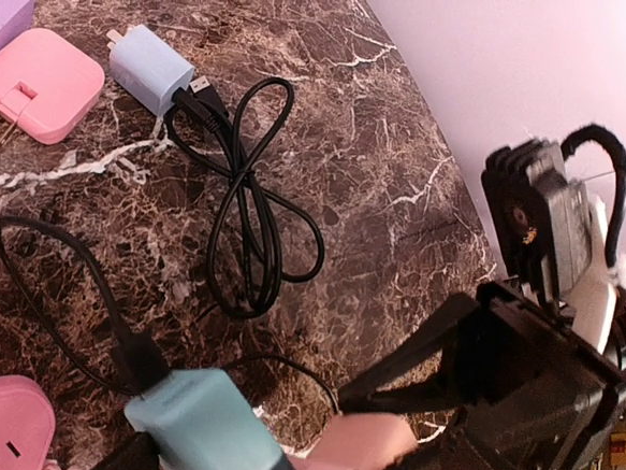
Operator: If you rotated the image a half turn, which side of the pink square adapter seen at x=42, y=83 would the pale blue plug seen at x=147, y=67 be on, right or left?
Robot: Left.
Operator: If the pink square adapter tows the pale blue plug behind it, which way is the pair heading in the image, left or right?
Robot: Left.
